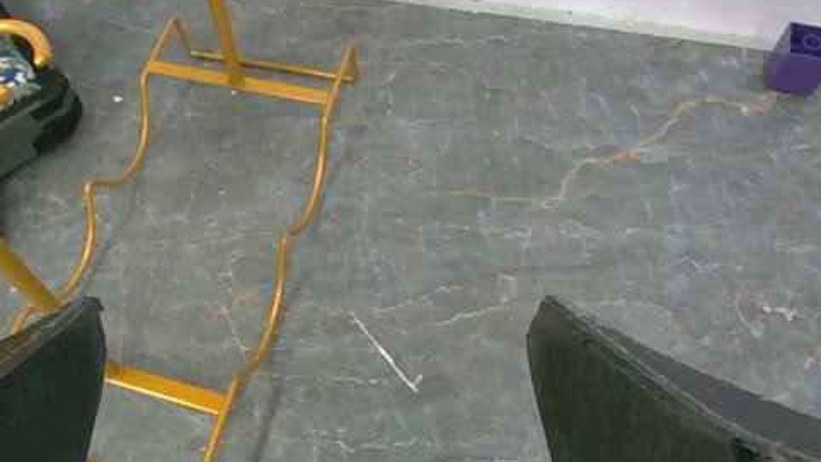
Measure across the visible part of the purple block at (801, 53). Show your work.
Actual span ~ 4.9 cm
Endpoints: (795, 94), (807, 25)
Span in the image = sqrt((807 - 795)**2 + (94 - 25)**2) = 70 px
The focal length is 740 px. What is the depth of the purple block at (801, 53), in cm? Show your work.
Depth = focal length * actual span / span in the image = 740 * 4.9 / 70 = 51.8 cm
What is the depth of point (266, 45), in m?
0.63
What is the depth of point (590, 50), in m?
0.59
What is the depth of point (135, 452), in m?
0.47
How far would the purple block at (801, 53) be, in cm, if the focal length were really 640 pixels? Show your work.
Depth = focal length * actual span / span in the image = 640 * 4.9 / 70 = 44.8 cm
